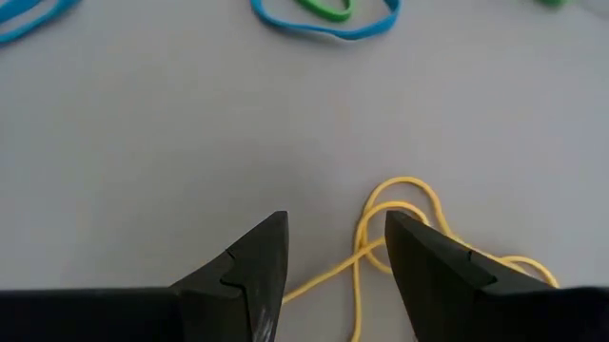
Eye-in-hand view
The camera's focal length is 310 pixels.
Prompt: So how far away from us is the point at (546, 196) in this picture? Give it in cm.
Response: I'd estimate 12.6 cm.

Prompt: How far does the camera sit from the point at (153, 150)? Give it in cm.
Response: The depth is 14.1 cm.

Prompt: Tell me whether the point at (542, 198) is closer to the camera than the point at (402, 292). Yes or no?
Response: No

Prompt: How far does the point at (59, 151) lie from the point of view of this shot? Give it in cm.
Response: Roughly 14.5 cm from the viewpoint.

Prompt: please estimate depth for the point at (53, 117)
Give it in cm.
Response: I'd estimate 14.6 cm.

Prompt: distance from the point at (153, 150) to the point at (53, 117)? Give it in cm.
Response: Looks like 5.4 cm.

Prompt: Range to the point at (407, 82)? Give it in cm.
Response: About 13.3 cm from the camera.

